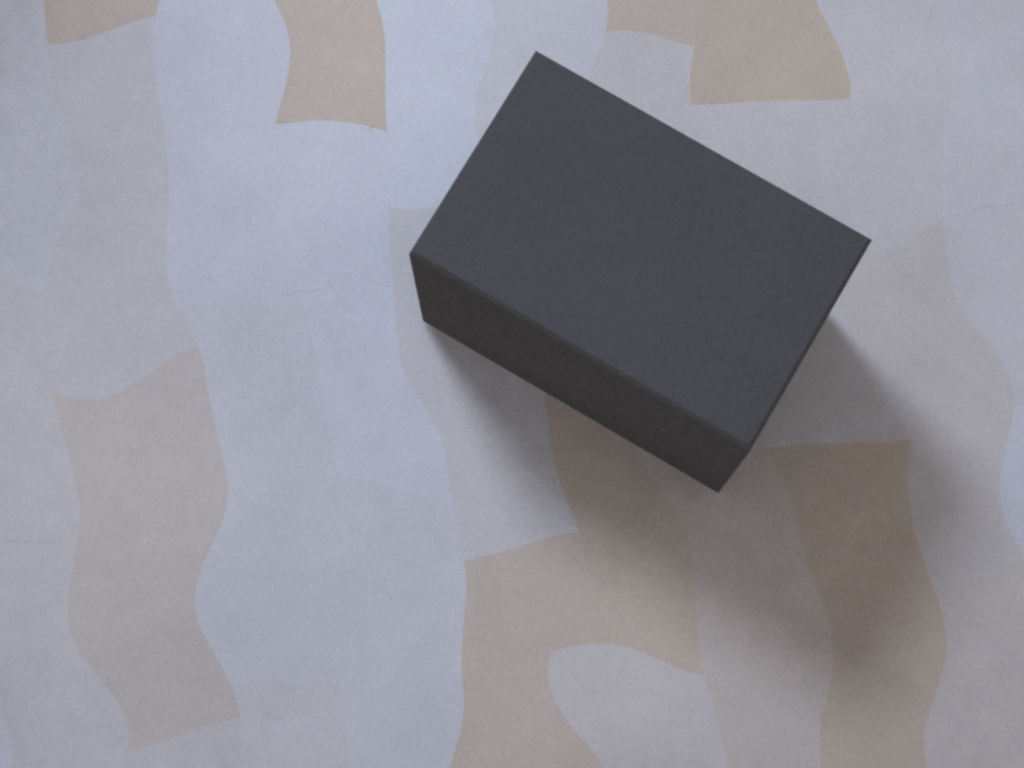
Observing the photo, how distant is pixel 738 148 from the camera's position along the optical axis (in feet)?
1.42

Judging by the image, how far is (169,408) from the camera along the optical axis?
0.42m

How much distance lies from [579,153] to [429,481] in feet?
0.28

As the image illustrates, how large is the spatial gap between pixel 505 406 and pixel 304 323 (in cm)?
4.8

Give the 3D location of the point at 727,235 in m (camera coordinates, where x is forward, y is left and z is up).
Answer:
(0.369, -0.041, 0.028)

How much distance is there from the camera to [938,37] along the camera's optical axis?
43.9cm

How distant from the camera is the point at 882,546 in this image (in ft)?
1.37

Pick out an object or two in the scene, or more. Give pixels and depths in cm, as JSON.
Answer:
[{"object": "box", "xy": [630, 271], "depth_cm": 36.8}]

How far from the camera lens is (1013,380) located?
42.4 centimetres

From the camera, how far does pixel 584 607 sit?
41.4 cm

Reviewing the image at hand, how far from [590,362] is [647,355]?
0.037 feet

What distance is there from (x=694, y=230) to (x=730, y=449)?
4.2cm

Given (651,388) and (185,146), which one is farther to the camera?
(185,146)

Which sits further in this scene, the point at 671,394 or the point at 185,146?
the point at 185,146

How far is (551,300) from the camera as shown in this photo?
0.37 m

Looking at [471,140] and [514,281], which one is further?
[471,140]

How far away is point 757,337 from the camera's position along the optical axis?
1.198 ft

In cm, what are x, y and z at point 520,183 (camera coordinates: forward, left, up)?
(37.1, -0.2, 3.8)
